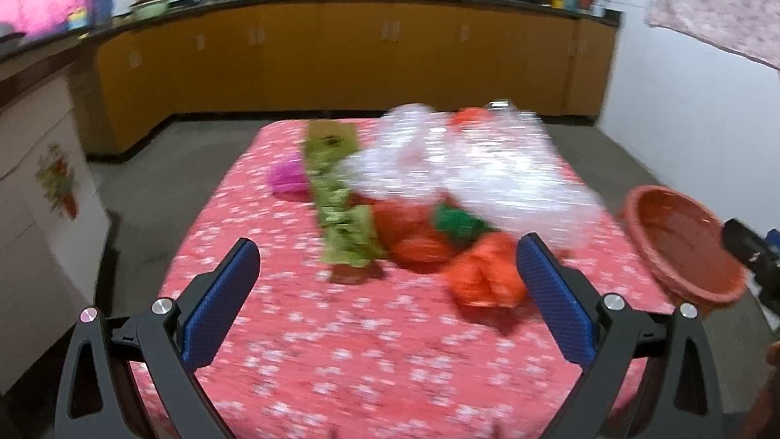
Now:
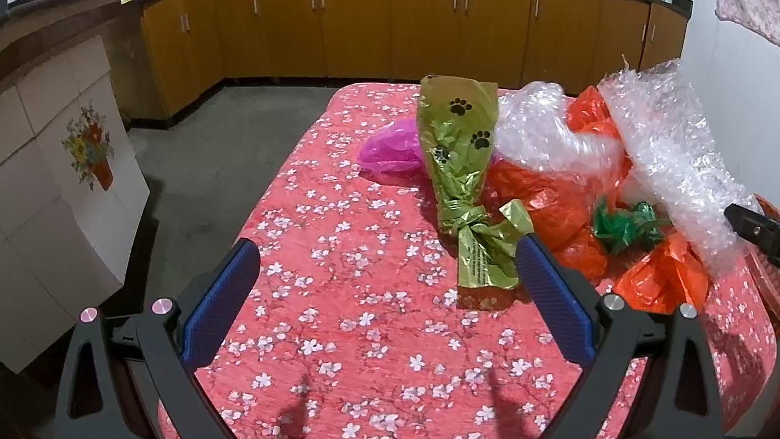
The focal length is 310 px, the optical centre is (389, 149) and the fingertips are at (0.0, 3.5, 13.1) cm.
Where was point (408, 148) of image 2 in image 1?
[303, 173]
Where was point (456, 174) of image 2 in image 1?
[329, 189]
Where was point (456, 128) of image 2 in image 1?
[333, 156]
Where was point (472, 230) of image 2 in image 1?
[339, 228]
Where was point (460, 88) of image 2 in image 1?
[330, 126]
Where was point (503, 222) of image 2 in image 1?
[355, 221]
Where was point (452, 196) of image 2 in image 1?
[325, 204]
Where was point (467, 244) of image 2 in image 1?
[334, 237]
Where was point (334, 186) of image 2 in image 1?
[252, 204]
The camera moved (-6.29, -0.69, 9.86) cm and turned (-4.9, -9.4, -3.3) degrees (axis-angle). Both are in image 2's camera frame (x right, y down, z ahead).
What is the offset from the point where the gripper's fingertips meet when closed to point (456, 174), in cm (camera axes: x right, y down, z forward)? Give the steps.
Match in image 1: (329, 189)
Lens distortion: small
With the camera's turn undone = (329, 189) rotated by (4.9, 9.4, 3.3) degrees = (379, 160)
Parallax in x = 379 − 456 = -77 px
Pixels from centre = 379 − 389 = -10 px
Depth = (focal length × move right − pixels from centre × move ahead) ÷ parallax = (310 × (-6.29) − (-10) × 9.86) ÷ (-77) = (-1949.9 − (-98.6)) ÷ (-77) = -1851.3 ÷ (-77) = 24.0 cm
Right of the camera = (x − centre x) × depth ÷ focal length = (456 − 389) × 24.0 ÷ 310 = 5.2 cm
Down from the camera = (y − centre y) × depth ÷ focal length = (174 − 149) × 24.0 ÷ 310 = 1.9 cm
Offset = (right, down, depth) − fingertips = (5.2, 1.9, 24.0) − (0.0, 3.5, 13.1) = (5.2, -1.6, 10.9) cm
Would closing now pinch that exact spot? no
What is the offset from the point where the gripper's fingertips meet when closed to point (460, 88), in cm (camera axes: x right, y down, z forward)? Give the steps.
Match in image 1: (330, 126)
Lens distortion: small
With the camera's turn undone = (330, 126) rotated by (4.9, 9.4, 3.3) degrees = (383, 98)
Parallax in x = 383 − 460 = -77 px
Pixels from centre = 383 − 389 = -6 px
Depth = (focal length × move right − pixels from centre × move ahead) ÷ parallax = (310 × (-6.29) − (-6) × 9.86) ÷ (-77) = (-1949.9 − (-59.16)) ÷ (-77) = -1890.74 ÷ (-77) = 24.6 cm
Right of the camera ≈ 5.8 cm
Down from the camera ≈ -5.0 cm
Offset = (right, down, depth) − fingertips = (5.8, -5.0, 24.6) − (0.0, 3.5, 13.1) = (5.8, -8.5, 11.5) cm
Would closing now pinch that exact spot? no
